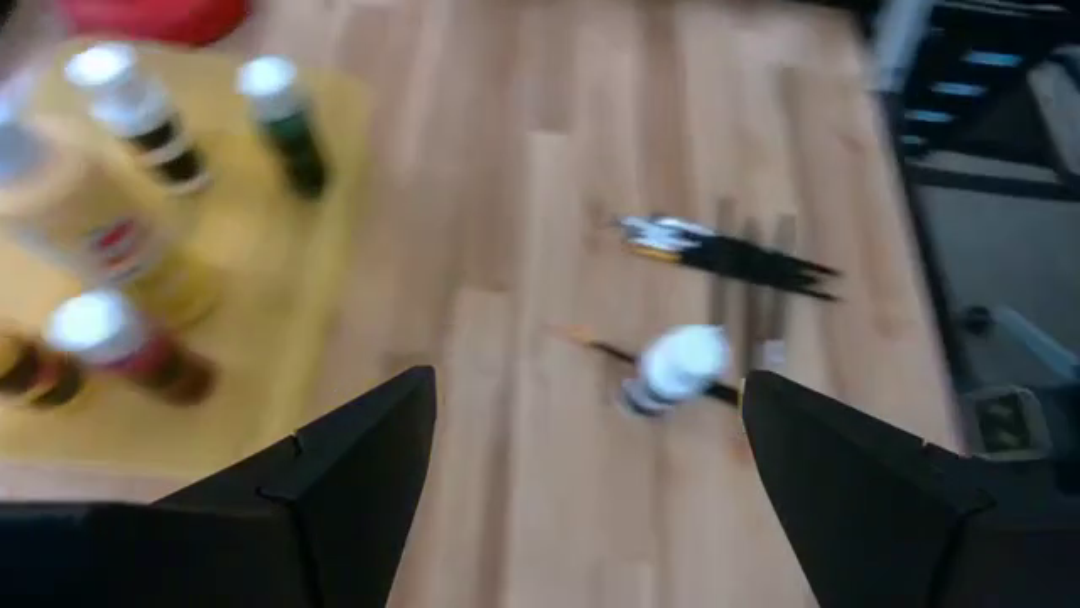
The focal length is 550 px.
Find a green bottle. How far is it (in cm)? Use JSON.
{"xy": [267, 73], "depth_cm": 30.0}
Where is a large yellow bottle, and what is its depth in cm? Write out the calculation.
Pixel: (73, 217)
Edges: (60, 263), (122, 188)
Size in the image = sqrt((122 - 60)^2 + (263 - 188)^2) = 97 px
Actual size ≈ 4.4 cm
Depth = focal length * actual size / size in the image = 550 * 4.4 / 97 = 24.9 cm
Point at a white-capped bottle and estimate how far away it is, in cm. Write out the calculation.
Pixel: (132, 108)
Edges: (119, 138), (169, 97)
Size in the image = sqrt((169 - 119)^2 + (138 - 97)^2) = 65 px
Actual size ≈ 3.6 cm
Depth = focal length * actual size / size in the image = 550 * 3.6 / 65 = 30.5 cm
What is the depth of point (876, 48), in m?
0.514
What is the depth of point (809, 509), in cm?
8.4
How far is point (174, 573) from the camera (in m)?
0.041
